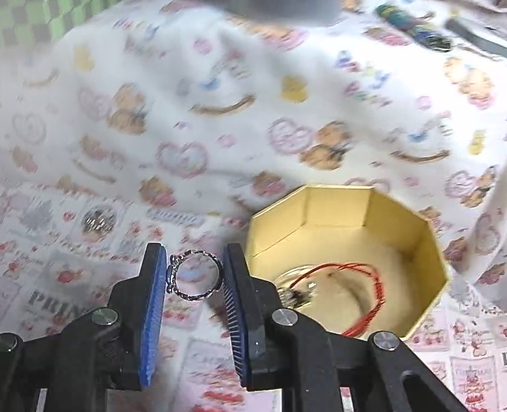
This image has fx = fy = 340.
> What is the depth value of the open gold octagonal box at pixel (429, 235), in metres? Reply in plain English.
The image puts the open gold octagonal box at pixel (429, 235) at a depth of 0.197 metres.
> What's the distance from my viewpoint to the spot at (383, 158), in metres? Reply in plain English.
The camera sees the spot at (383, 158) at a depth of 0.209 metres.
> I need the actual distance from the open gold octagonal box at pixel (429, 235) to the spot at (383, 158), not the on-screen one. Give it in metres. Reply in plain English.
Straight-line distance, the open gold octagonal box at pixel (429, 235) to the spot at (383, 158): 0.059 metres.
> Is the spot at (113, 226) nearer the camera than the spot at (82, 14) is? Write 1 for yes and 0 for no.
0
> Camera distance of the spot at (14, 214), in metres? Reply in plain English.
Seen from the camera, the spot at (14, 214) lies at a depth of 0.228 metres.
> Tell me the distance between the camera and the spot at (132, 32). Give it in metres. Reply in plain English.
The depth of the spot at (132, 32) is 0.165 metres.
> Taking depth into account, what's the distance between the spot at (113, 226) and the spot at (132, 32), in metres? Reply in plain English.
The distance separating the spot at (113, 226) and the spot at (132, 32) is roughly 0.142 metres.
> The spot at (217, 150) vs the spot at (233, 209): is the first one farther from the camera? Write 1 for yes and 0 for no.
0
